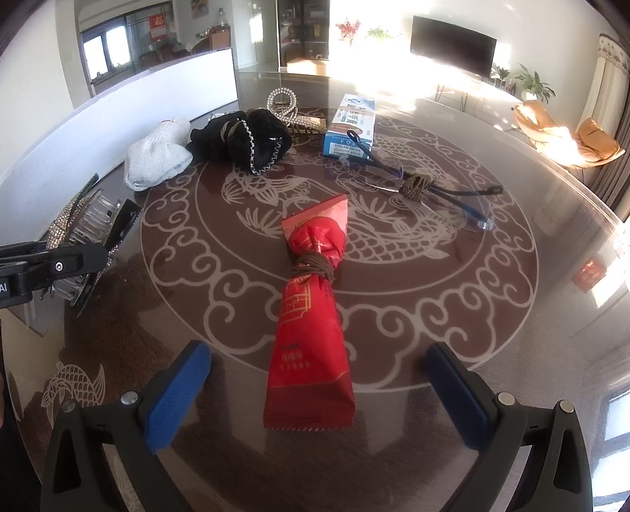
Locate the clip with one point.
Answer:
(92, 217)

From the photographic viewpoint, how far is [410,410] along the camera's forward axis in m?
0.09

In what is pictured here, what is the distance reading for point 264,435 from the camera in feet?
0.28

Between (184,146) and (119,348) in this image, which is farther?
(184,146)

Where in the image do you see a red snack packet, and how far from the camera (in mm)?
(311, 317), 93 mm

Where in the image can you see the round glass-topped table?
(498, 317)

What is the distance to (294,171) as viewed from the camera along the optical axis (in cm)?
20.3

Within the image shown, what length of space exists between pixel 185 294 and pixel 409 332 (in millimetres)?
122

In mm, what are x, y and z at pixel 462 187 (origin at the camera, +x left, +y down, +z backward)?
(-132, -64, -197)

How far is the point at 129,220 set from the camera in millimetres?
134

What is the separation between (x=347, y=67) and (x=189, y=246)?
308.3cm

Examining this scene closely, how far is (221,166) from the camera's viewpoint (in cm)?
21.4

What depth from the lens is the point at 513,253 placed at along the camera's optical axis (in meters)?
0.15

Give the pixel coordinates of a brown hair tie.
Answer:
(313, 269)

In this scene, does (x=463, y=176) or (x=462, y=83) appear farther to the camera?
(x=462, y=83)

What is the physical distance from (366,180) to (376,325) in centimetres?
12.1

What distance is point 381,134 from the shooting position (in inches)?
10.08

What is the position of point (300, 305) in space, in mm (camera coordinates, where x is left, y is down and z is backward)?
(6, 19, -96)

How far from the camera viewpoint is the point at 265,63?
3278 mm

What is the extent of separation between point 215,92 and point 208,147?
20.2 cm

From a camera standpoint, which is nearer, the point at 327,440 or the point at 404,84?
the point at 327,440
